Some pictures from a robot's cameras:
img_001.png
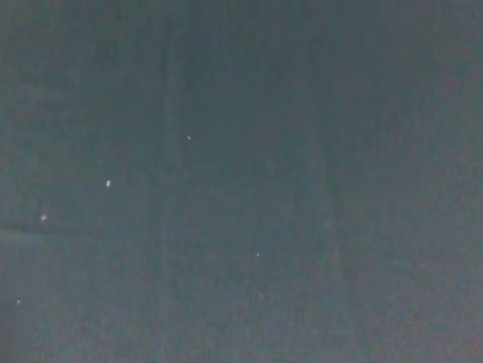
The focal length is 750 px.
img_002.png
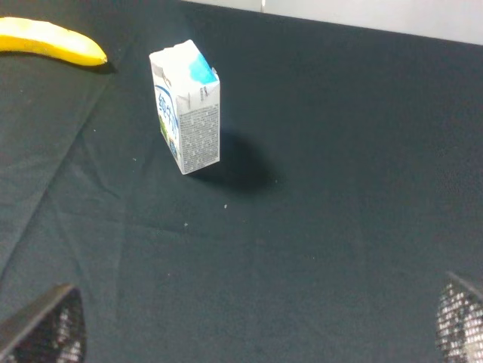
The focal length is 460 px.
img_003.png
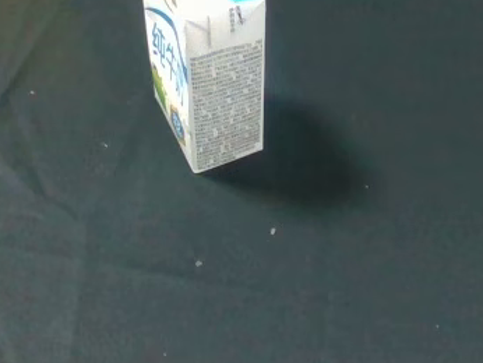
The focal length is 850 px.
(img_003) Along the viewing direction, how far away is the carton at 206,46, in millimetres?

396 mm

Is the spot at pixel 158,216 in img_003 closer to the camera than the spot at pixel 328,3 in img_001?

yes

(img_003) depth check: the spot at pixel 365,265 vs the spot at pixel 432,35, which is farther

the spot at pixel 432,35

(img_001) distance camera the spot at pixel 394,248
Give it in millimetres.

440 mm

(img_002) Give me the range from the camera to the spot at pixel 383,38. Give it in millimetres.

626 mm

